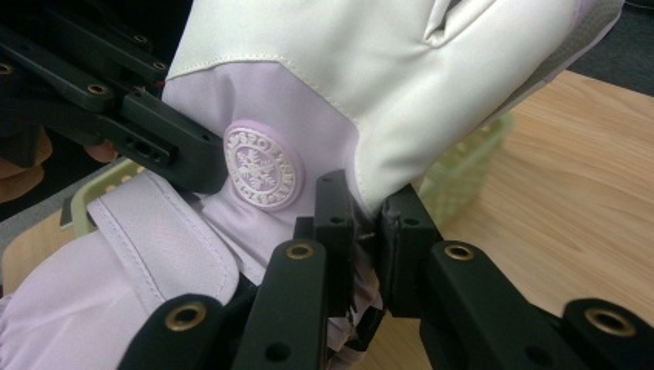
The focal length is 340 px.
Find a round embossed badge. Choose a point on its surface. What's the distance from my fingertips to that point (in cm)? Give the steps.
Where the fingertips would meet: at (353, 204), depth ≈ 11.2 cm
Round embossed badge: at (264, 165), depth ≈ 10.1 cm
Forward = object depth - fingertip depth = 10.1 - 11.2 = -1.1 cm
Right of the fingertips ≈ -2.8 cm
Down from the fingertips ≈ -1.2 cm
Distance = sqrt(forward^2 + right^2 + down^2) = sqrt((-1.1)^2 + (-2.8)^2 + (-1.2)^2) = 3.2 cm
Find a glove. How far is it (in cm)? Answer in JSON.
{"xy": [332, 85], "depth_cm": 8.9}
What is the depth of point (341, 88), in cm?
8.9
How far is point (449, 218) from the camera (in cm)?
27.8
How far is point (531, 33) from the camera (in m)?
0.070
